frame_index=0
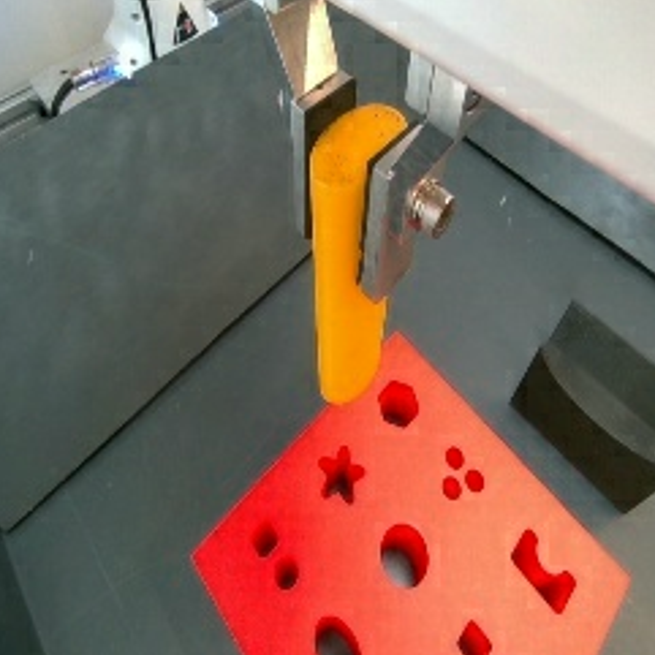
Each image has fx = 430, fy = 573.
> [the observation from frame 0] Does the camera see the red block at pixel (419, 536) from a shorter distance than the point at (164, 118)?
yes
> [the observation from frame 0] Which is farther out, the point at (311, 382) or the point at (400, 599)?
point at (311, 382)
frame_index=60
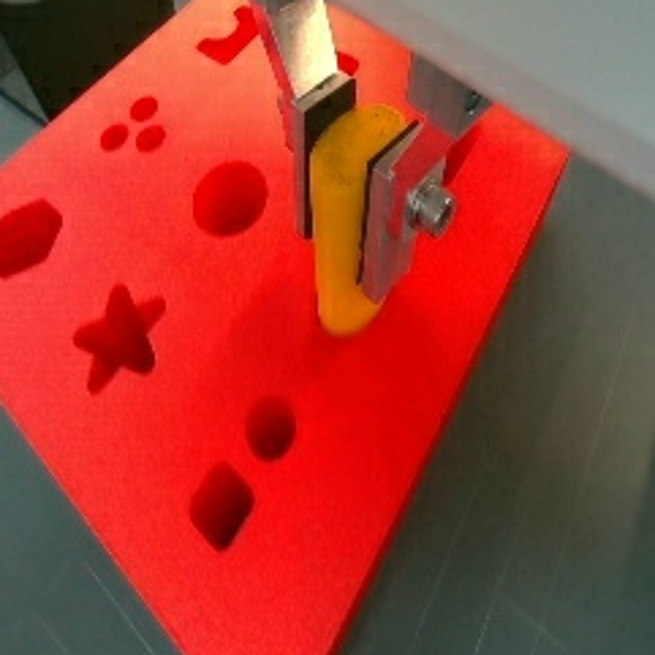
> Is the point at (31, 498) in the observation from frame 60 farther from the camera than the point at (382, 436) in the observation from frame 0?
no
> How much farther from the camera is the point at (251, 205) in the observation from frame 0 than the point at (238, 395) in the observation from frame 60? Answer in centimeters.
30.8
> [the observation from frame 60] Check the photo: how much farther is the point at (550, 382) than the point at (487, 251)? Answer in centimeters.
2.8
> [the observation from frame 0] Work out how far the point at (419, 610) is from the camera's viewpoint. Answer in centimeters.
29.8
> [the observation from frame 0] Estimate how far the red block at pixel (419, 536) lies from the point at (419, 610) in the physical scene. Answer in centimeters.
4.0
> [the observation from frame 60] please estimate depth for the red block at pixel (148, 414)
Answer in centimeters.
15.4
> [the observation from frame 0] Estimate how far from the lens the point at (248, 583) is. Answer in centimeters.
30.6
